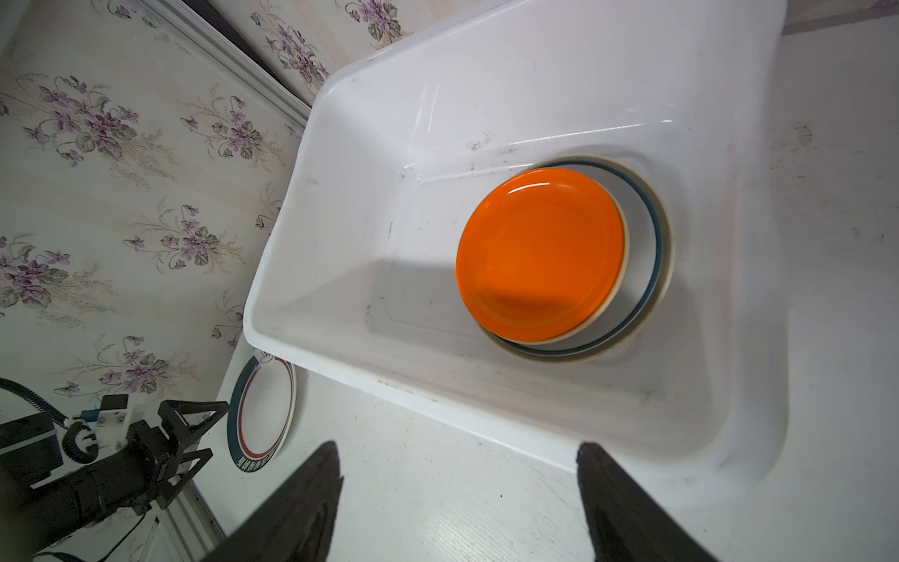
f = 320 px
Prompt: How far in front of the end effector tip, along its axis, is the orange plate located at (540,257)? Answer in meters.
Response: 0.201 m.

Prompt: In order to align with the bin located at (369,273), should the arm translate left or right?
Response: Left.

Prompt: tcp to the bin along the approach axis, how far
Answer in meters.
Response: 0.350 m.

Prompt: Lateral offset direction of the orange plate relative to the TCP: left or right?
Response: Right.

